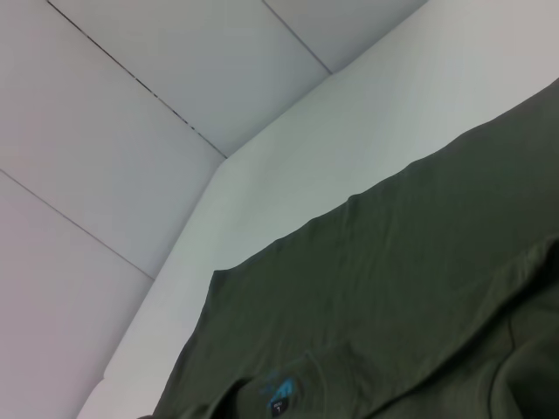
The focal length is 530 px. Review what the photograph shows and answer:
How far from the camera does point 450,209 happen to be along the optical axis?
452 mm

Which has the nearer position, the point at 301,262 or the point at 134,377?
the point at 301,262

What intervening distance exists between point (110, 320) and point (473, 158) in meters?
0.76

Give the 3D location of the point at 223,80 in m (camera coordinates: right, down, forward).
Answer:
(-0.133, -0.282, 1.149)

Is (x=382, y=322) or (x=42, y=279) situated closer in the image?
(x=382, y=322)

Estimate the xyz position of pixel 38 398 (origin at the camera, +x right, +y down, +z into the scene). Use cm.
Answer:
(-40.0, 30.6, 87.0)

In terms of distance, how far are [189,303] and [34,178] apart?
1.361 feet

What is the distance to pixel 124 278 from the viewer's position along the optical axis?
3.430 ft

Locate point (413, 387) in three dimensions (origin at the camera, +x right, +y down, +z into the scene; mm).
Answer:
(84, 114, 345)

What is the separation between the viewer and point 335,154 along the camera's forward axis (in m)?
0.75

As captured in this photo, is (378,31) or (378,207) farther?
(378,31)

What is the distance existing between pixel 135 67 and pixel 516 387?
1126 mm

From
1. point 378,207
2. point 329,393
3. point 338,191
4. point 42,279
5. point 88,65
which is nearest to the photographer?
point 329,393

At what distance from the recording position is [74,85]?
3.682 ft

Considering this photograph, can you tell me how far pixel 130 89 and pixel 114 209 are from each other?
0.31 metres

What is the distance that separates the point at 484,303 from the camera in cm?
34.4

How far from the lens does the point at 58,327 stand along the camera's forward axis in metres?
0.93

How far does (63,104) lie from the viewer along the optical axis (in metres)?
1.09

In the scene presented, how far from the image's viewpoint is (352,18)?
0.95 meters

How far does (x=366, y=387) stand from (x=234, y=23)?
831mm

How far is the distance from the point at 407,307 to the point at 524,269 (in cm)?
10.7

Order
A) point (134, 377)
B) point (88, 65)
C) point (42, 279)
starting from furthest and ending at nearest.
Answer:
1. point (88, 65)
2. point (42, 279)
3. point (134, 377)

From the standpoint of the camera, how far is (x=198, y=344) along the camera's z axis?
675 mm
